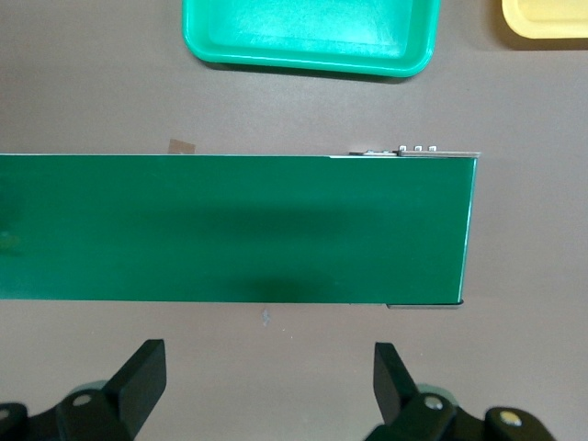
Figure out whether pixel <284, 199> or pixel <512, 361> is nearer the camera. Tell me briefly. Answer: Pixel <284, 199> is closest.
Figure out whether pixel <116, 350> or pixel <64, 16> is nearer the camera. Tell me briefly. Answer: Pixel <64, 16> is closest.
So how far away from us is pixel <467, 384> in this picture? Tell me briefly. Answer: I'd say 46.5 centimetres.
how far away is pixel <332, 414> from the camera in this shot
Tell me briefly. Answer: The depth is 47.7 centimetres.
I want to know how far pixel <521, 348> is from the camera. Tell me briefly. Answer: About 45.3 centimetres from the camera.
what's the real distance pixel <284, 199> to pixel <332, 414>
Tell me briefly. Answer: Roughly 31.8 centimetres in a straight line.
